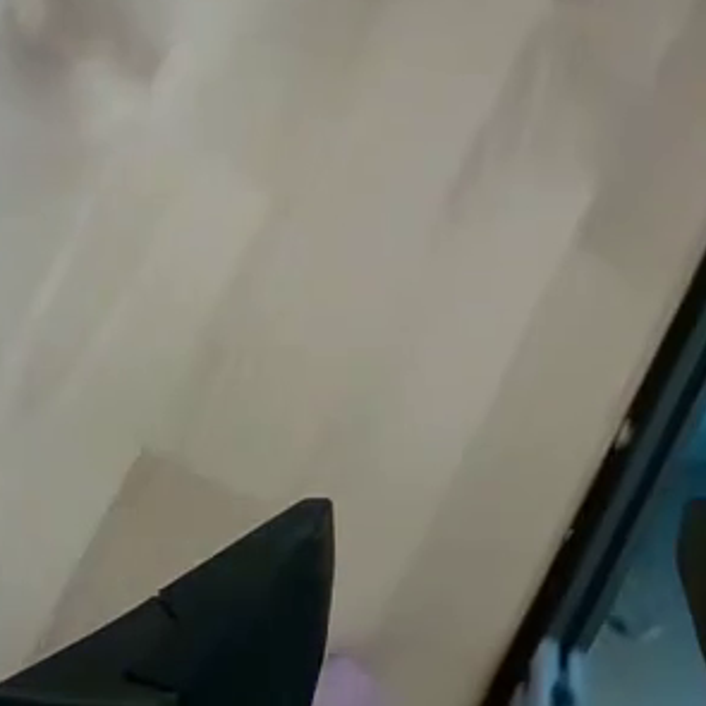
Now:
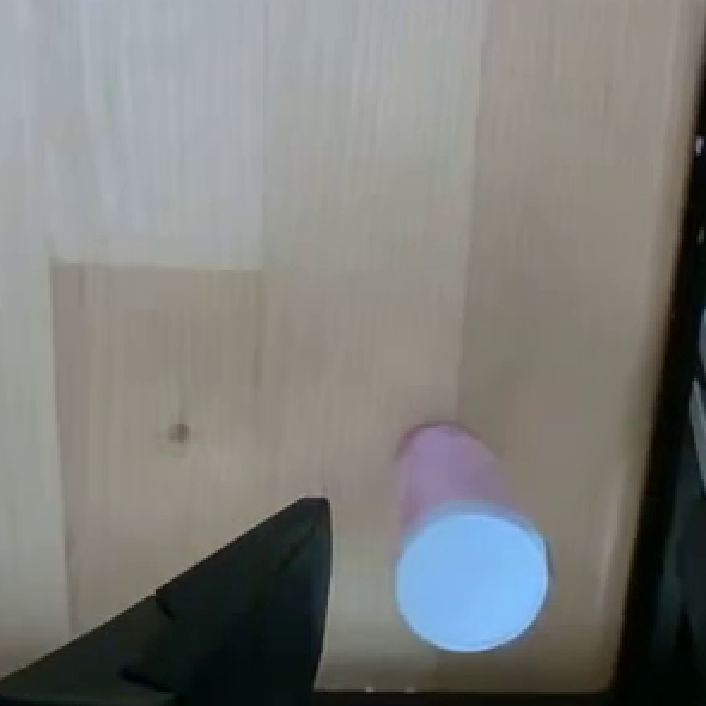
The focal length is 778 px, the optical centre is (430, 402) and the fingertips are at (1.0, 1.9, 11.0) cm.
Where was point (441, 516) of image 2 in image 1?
out of view
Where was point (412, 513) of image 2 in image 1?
out of view
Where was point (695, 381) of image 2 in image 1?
[520, 684]
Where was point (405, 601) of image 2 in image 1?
out of view
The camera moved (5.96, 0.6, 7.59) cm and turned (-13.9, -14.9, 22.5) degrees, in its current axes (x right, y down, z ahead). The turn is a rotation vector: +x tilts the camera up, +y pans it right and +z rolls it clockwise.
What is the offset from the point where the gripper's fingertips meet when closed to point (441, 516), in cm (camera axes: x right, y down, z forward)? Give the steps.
Match in image 1: out of view, so can't triangulate
Depth ≈ 13.2 cm
Right of the camera = (x - centre x) × depth / focal length = (441 - 430) × 13.2 / 778 = 0.2 cm
Down from the camera = (y - centre y) × depth / focal length = (516 - 402) × 13.2 / 778 = 1.9 cm
Offset = (right, down, depth) - fingertips = (0.2, 1.9, 13.2) - (1.0, 1.9, 11.0) = (-0.8, 0.0, 2.2) cm
If I closed now, would that point be between the fingertips? no
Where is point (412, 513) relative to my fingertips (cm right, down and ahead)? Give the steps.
Match in image 1: out of view, so can't triangulate
Depth ≈ 14.4 cm
Right of the camera = (x - centre x) × depth / focal length = (412 - 430) × 14.4 / 778 = -0.3 cm
Down from the camera = (y - centre y) × depth / focal length = (513 - 402) × 14.4 / 778 = 2.1 cm
Offset = (right, down, depth) - fingertips = (-0.3, 2.1, 14.4) - (1.0, 1.9, 11.0) = (-1.3, 0.2, 3.4) cm
If I closed now, would that point be between the fingertips? no
